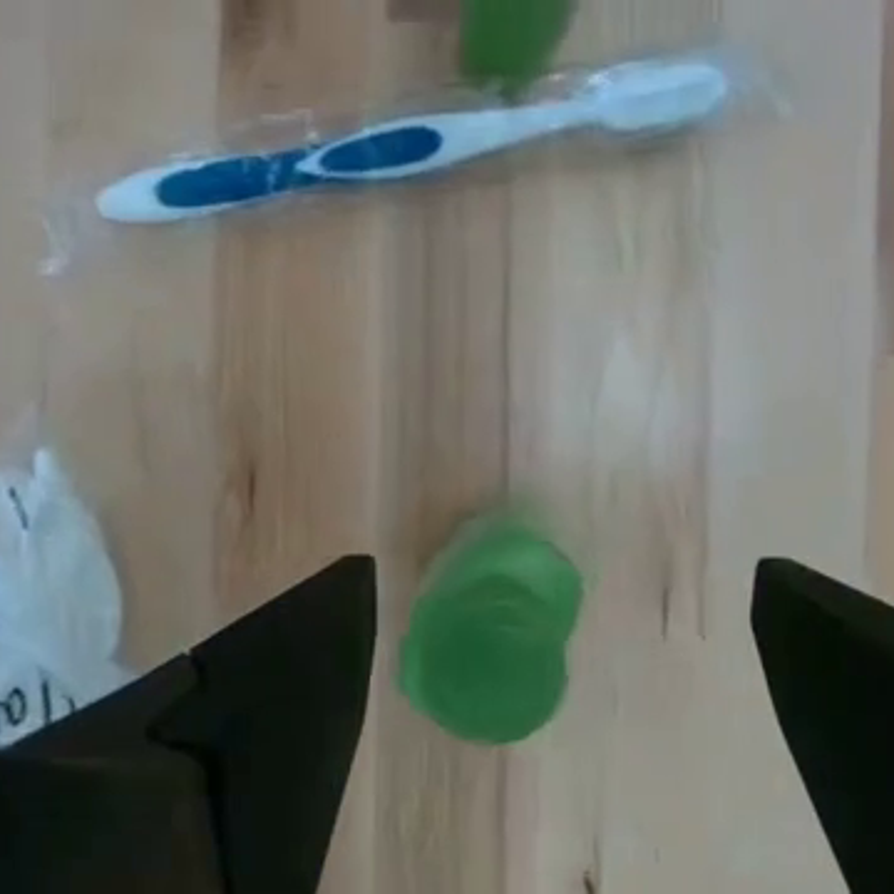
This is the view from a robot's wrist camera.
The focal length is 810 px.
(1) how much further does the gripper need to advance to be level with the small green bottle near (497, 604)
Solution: 0.5 in.
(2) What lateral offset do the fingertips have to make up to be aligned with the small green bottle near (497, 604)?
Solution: 0.4 in to the left.
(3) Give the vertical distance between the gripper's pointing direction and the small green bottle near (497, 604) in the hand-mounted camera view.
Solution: 0.4 in down.
